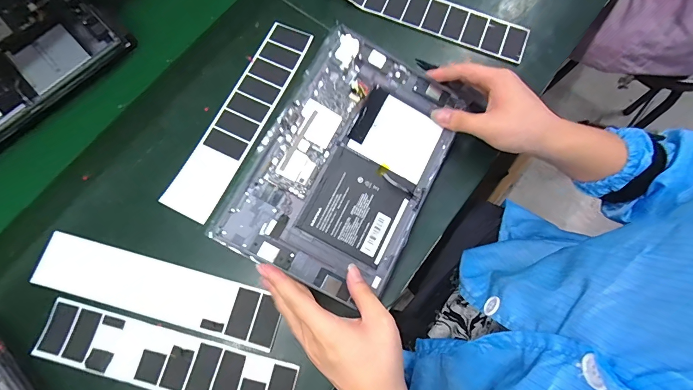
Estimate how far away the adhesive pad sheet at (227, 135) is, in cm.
43.2
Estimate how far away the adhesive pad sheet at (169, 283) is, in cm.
38.2
